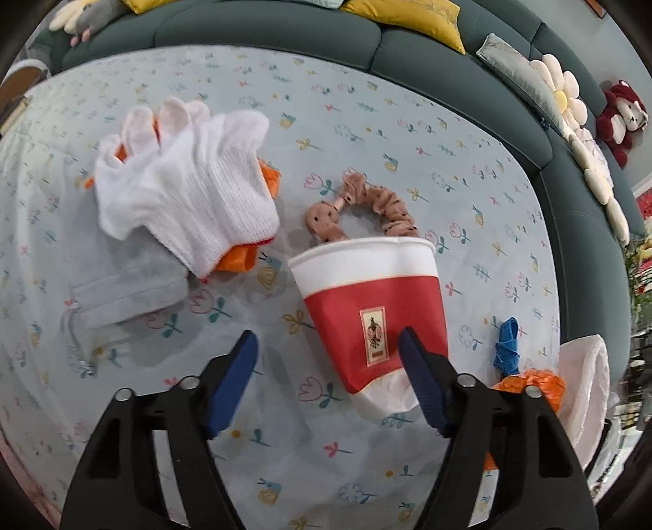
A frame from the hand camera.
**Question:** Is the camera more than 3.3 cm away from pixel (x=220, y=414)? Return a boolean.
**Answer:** true

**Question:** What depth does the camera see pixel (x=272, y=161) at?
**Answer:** Its depth is about 17.1 cm.

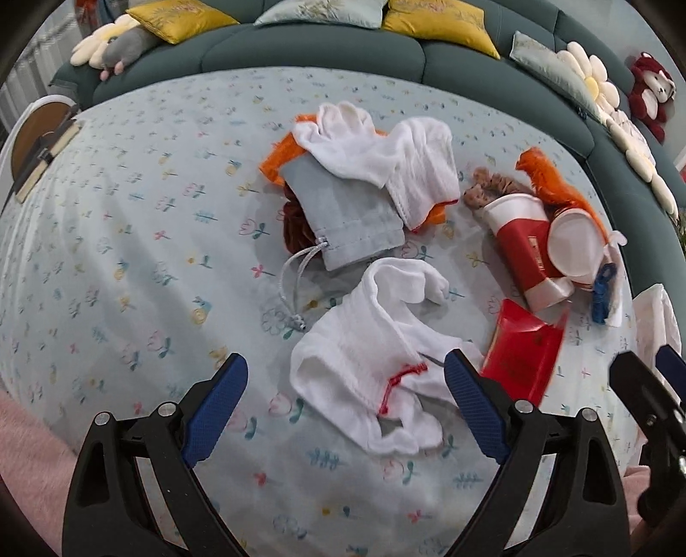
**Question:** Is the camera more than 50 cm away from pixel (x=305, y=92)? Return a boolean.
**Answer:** false

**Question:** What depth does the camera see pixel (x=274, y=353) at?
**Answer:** Its depth is about 15.1 cm.

